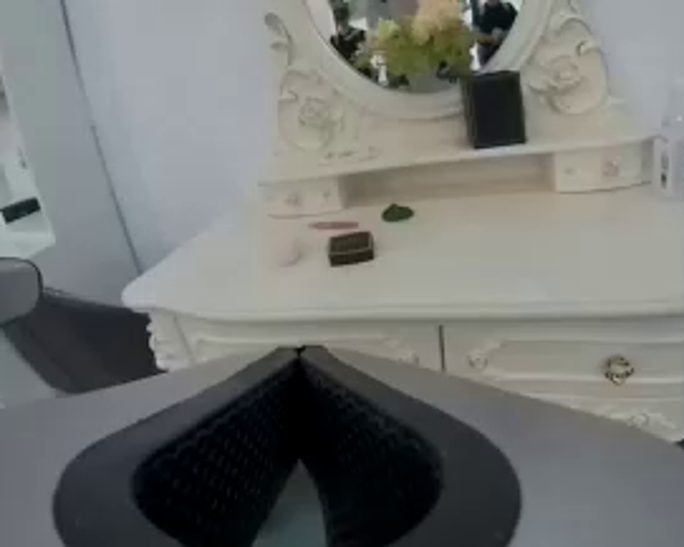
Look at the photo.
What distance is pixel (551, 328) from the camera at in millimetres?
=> Roughly 395 mm.
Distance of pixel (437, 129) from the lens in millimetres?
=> Roughly 696 mm.
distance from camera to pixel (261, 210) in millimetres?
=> Roughly 812 mm.
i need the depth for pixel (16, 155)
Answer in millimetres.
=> Roughly 1136 mm.
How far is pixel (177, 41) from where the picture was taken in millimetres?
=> Roughly 733 mm.
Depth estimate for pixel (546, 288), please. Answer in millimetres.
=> Roughly 409 mm.
